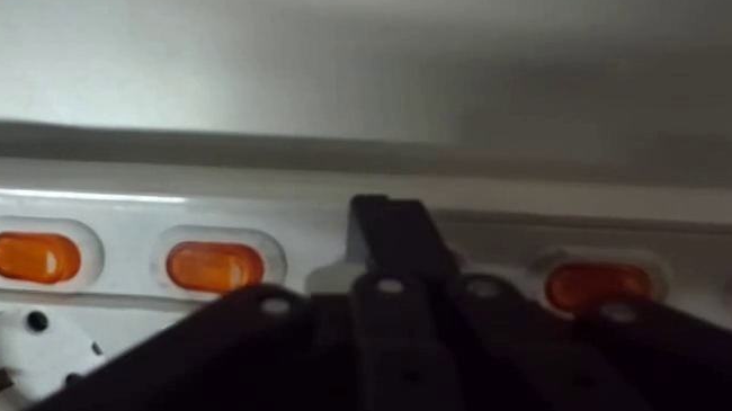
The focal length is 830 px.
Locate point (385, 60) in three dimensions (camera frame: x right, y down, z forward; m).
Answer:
(0.005, -0.037, 0.212)

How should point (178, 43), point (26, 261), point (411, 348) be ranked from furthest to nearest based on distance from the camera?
point (178, 43), point (26, 261), point (411, 348)

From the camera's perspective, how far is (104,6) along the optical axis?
20.4cm

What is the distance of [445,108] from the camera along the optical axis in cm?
21.6

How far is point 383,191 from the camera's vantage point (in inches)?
7.81

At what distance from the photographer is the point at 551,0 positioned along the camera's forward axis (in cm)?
21.0

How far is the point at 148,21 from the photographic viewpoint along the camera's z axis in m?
0.206

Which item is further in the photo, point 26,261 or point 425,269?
point 26,261

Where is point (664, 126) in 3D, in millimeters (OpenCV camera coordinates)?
(74, -20, 220)

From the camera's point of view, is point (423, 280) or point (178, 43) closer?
point (423, 280)

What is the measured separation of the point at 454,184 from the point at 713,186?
2.62 inches

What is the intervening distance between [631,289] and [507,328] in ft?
0.253

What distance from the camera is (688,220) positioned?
7.53 inches

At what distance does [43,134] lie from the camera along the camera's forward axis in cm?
21.3

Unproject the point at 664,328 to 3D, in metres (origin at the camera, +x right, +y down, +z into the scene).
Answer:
(0.041, 0.017, 0.125)

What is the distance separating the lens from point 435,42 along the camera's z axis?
0.694 ft

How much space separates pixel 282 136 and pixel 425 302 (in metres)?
0.099

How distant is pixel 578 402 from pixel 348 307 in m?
0.044

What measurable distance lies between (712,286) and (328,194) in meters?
0.084

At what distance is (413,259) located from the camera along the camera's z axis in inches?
5.66

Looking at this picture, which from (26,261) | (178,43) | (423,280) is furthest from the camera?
(178,43)

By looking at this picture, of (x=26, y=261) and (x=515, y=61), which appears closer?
(x=26, y=261)
